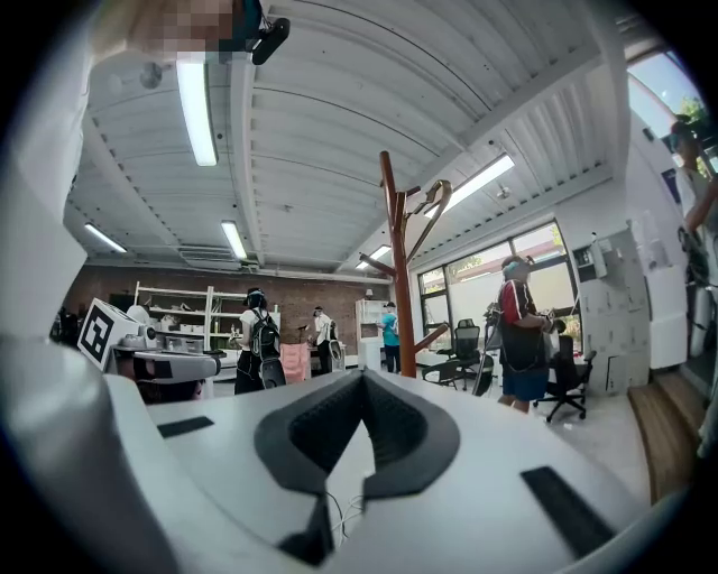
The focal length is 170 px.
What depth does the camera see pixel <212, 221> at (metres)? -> Around 2.3 meters.
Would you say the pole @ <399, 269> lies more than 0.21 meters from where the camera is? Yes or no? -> Yes.
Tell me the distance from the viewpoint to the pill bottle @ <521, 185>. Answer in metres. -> Not in this picture.
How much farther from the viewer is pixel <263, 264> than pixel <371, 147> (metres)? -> Around 2.5 meters.
